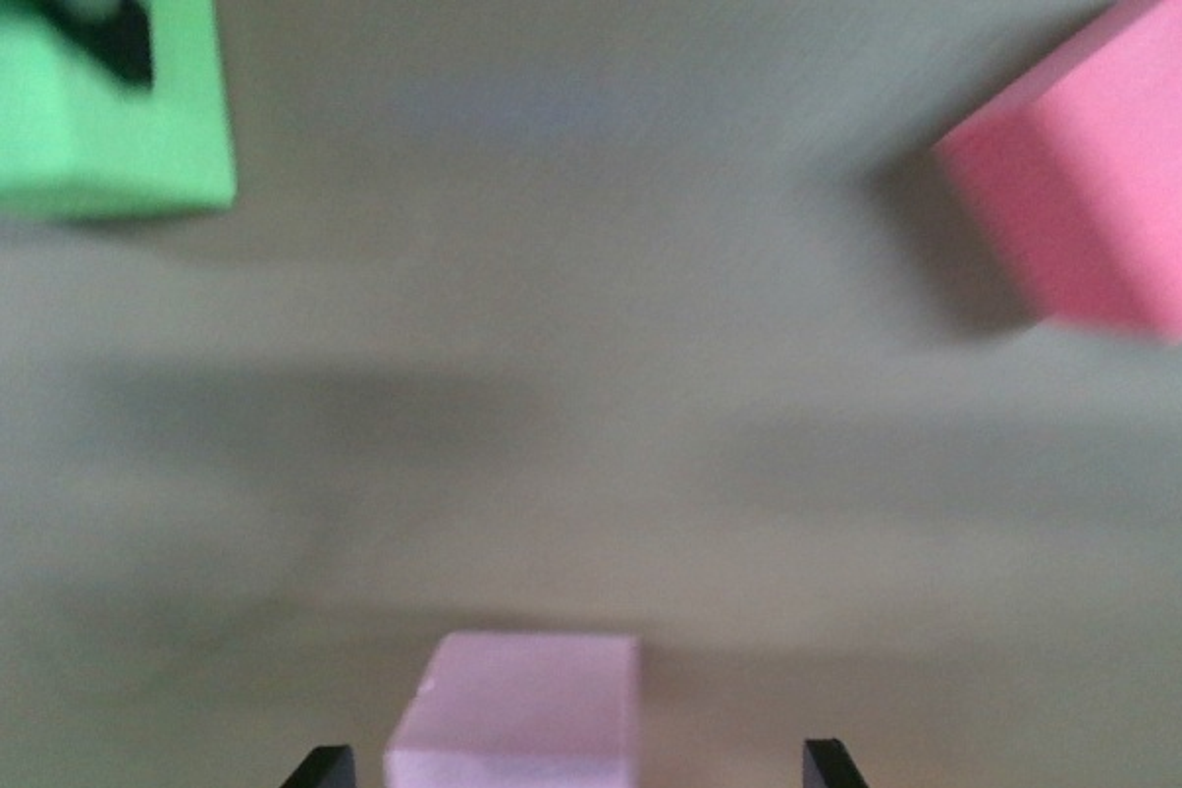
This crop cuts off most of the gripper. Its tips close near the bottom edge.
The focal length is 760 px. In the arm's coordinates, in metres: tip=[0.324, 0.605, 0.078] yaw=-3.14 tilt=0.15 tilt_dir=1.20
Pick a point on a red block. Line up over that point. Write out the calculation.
Red block: at (1120, 177)
Spot straight below the gripper: (609, 600)
Error right in the image ≈ 0.108 m
Error up in the image ≈ 0.119 m
Image right, in the arm's axes = (cos(yaw), sin(yaw)) = (cos(-3.14), sin(-3.14)) = (-1.000, -0.002)
Image up, in the arm's axes = (-sin(yaw), cos(yaw)) = (0.002, -1.000)
Move = error right * image right + error up * image up = 0.108 * (-1.000, -0.002) + 0.119 * (0.002, -1.000) = (-0.108, -0.119) m
Target = tip + move = (0.324, 0.605) + (-0.108, -0.119) = (0.216, 0.486) m
Length of the move = sqrt((-0.108)^2 + (-0.119)^2) = 0.161 m
Lined up already (within 0.02 m)? 0.161 >= 0.02, so no
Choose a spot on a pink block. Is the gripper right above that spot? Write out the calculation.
Pink block: at (515, 787)
Spot straight below the gripper: (609, 600)
Error right in the image ≈ -0.019 m
Error up in the image ≈ -0.024 m
Image right, in the arm's axes = (cos(yaw), sin(yaw)) = (cos(-3.14), sin(-3.14)) = (-1.000, -0.002)
Image up, in the arm's axes = (-sin(yaw), cos(yaw)) = (0.002, -1.000)
Move = error right * image right + error up * image up = -0.019 * (-1.000, -0.002) + (-0.024) * (0.002, -1.000) = (0.019, 0.024) m
Target = tip + move = (0.324, 0.605) + (0.019, 0.024) = (0.343, 0.629) m
Length of the move = sqrt(0.019^2 + 0.024^2) = 0.031 m
Lined up (within 0.02 m)? 0.031 >= 0.02, so no
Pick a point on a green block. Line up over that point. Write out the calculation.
Green block: at (99, 99)
Spot straight below the gripper: (609, 600)
Error right in the image ≈ -0.104 m
Error up in the image ≈ 0.137 m
Image right, in the arm's axes = (cos(yaw), sin(yaw)) = (cos(-3.14), sin(-3.14)) = (-1.000, -0.002)
Image up, in the arm's axes = (-sin(yaw), cos(yaw)) = (0.002, -1.000)
Move = error right * image right + error up * image up = -0.104 * (-1.000, -0.002) + 0.137 * (0.002, -1.000) = (0.104, -0.137) m
Target = tip + move = (0.324, 0.605) + (0.104, -0.137) = (0.428, 0.468) m
Length of the move = sqrt(0.104^2 + (-0.137)^2) = 0.172 m
Lined up already (within 0.02 m)? 0.172 >= 0.02, so no
